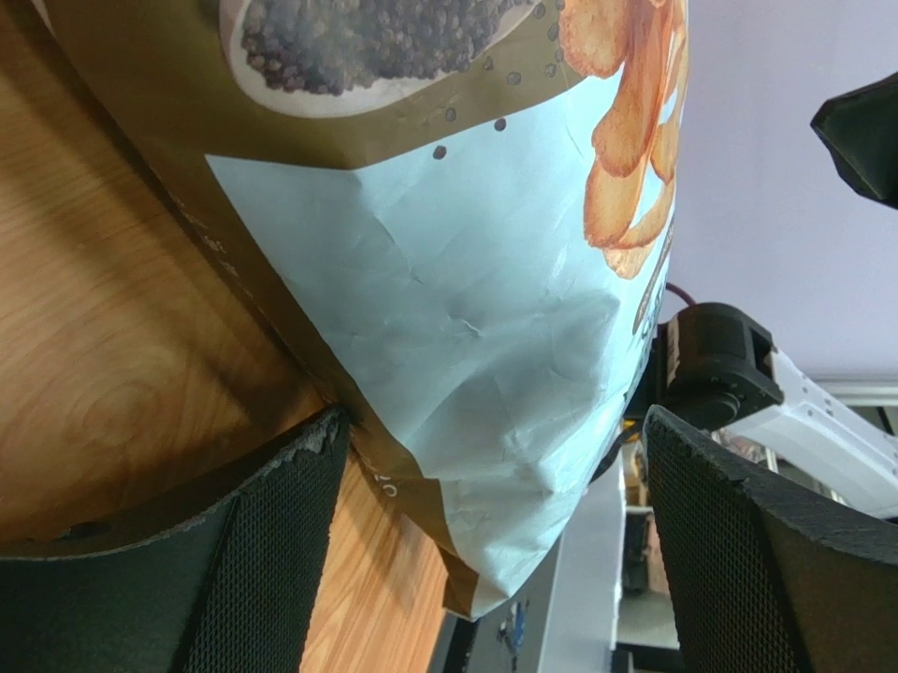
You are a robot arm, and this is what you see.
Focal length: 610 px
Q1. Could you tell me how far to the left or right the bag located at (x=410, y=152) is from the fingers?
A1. My estimate is 12 mm to the left.

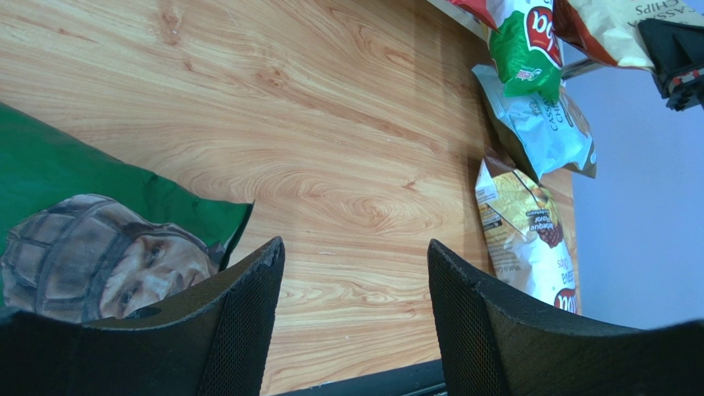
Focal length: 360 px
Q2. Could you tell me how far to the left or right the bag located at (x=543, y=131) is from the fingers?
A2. My estimate is 256 mm to the right.

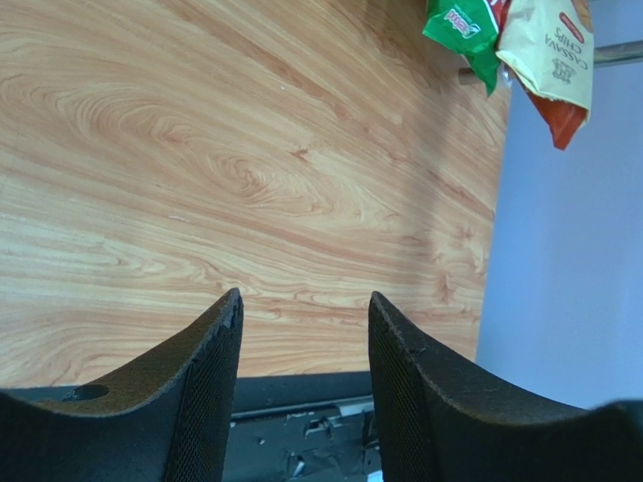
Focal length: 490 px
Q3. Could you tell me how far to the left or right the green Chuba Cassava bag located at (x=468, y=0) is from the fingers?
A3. My estimate is 139 mm to the right.

